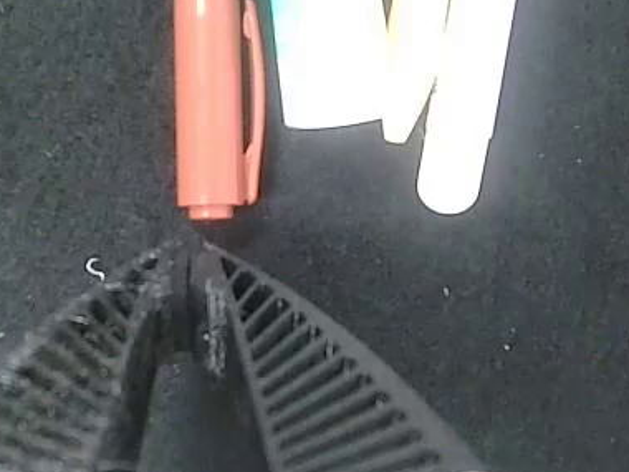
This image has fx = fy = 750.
The z-distance from the camera to the red pen at x=219, y=98 is 5.1 inches.
Measured point to point, the red pen at x=219, y=98 and the spot at pixel x=444, y=103 are 1.7 inches apart.
The estimated depth of the spot at pixel x=527, y=130 from the camera is 5.9 inches.
Seen from the camera, the spot at pixel x=523, y=376 lies at a depth of 5.9 inches.
The real-world distance between the spot at pixel x=523, y=376 and the spot at pixel x=335, y=130 is approximately 2.3 inches.
The segment joining the spot at pixel x=366, y=332 and the spot at pixel x=527, y=130 has a length of 2.0 inches.
The depth of the spot at pixel x=335, y=130 is 5.6 inches.
